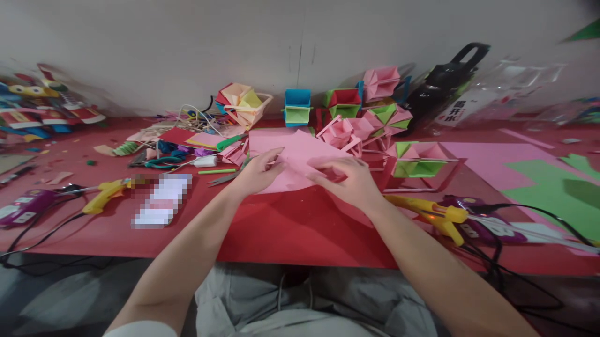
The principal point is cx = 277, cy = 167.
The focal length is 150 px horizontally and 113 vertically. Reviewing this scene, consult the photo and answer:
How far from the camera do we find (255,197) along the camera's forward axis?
0.35 metres

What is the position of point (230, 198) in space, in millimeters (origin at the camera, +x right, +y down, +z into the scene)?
(-77, 67, 243)

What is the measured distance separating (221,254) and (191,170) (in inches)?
10.98

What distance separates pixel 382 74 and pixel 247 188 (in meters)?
0.50

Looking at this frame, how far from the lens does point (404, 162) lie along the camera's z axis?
320 mm

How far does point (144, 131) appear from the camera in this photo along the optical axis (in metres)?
0.56

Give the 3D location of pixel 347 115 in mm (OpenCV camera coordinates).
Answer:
(233, -230, 491)

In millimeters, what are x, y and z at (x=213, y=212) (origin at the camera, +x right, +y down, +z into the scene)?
(-102, 97, 236)

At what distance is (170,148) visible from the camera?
0.48 metres

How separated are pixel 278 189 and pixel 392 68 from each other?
49.4 centimetres

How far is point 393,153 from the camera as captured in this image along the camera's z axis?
1.152 feet

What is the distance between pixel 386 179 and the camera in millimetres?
315

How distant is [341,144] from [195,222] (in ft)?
1.35

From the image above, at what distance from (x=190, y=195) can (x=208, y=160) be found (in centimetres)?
13.1

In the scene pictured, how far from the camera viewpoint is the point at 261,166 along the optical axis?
0.26 m

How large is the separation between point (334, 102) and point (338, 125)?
11.0 cm

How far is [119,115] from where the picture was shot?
59.4 centimetres

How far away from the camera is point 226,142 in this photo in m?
0.46
